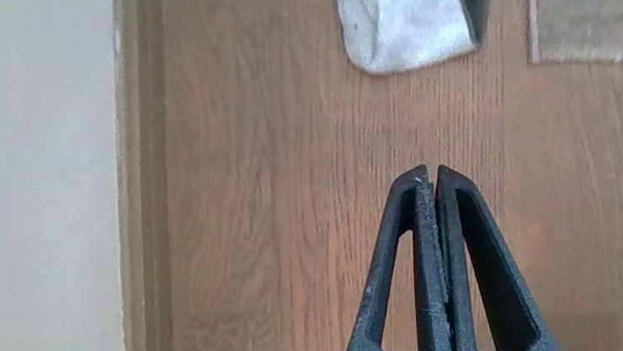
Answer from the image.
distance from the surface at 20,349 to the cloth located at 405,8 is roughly 44 centimetres
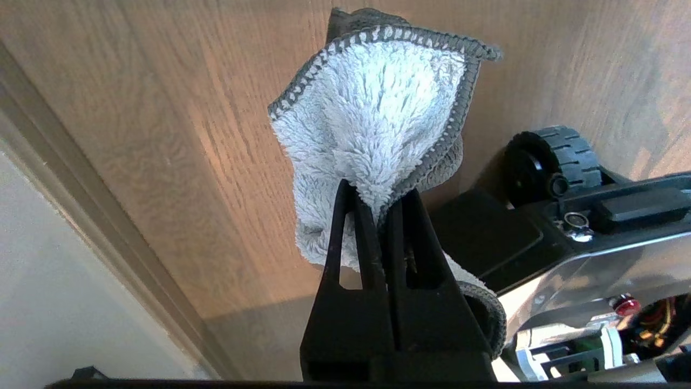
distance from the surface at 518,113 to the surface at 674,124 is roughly 30 centimetres
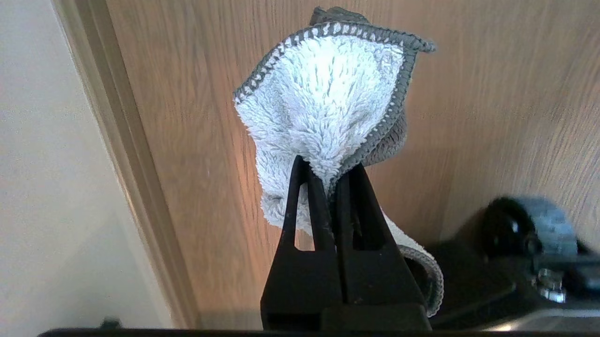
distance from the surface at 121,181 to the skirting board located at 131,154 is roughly 4 centimetres
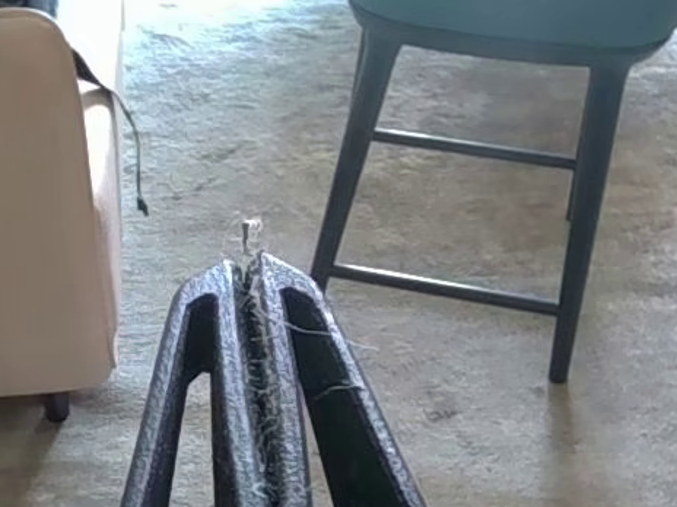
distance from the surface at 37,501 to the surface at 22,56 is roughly 64 centimetres
